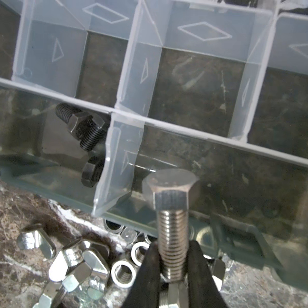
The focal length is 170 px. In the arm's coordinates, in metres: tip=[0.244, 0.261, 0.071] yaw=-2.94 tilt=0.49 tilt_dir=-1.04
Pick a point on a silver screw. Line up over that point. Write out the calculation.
Silver screw: at (172, 240)
Spot straight below the gripper: (172, 251)
Offset right in the picture: about 0.003 m
Offset up in the picture: about 0.013 m
Picture right, in the arm's axes = (cos(yaw), sin(yaw)) = (cos(-2.94), sin(-2.94)) = (-0.980, -0.200)
Picture up, in the arm's axes = (-sin(yaw), cos(yaw)) = (0.200, -0.980)
Move = offset right * picture right + offset up * picture up = 0.003 * (-0.980, -0.200) + 0.013 * (0.200, -0.980) = (0.000, -0.013) m
Goal = tip + move = (0.244, 0.261) + (0.000, -0.013) = (0.244, 0.248) m
Length of the move = sqrt(0.000^2 + (-0.013)^2) = 0.013 m
Lined up before the move (within 0.02 m)? 0.013 < 0.02, so yes
